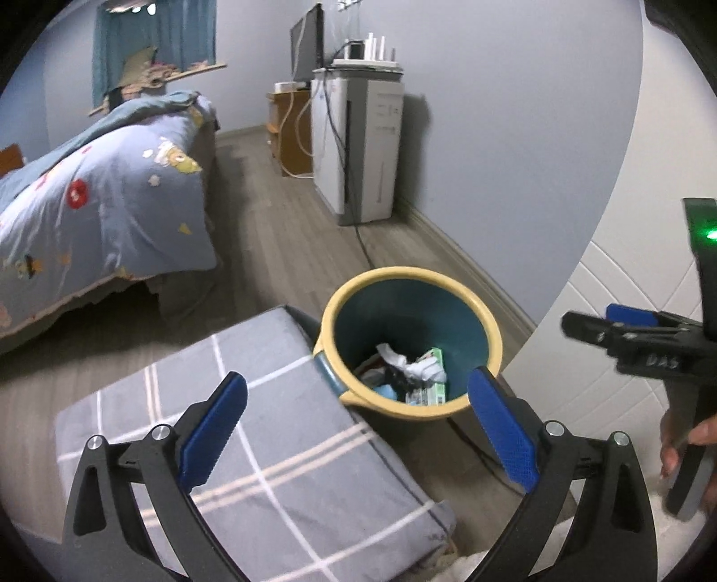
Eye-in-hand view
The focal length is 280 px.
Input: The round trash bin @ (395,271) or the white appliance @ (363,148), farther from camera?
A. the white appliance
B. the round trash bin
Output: A. the white appliance
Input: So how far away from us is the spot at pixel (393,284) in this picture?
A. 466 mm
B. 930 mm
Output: A. 466 mm
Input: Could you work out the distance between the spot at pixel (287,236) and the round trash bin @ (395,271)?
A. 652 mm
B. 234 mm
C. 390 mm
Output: A. 652 mm
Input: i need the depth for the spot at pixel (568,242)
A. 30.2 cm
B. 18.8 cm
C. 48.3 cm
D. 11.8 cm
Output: C. 48.3 cm
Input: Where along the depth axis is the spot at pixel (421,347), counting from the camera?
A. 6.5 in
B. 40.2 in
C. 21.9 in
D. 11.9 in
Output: C. 21.9 in
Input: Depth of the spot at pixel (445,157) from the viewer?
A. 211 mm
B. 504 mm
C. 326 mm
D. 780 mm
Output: D. 780 mm
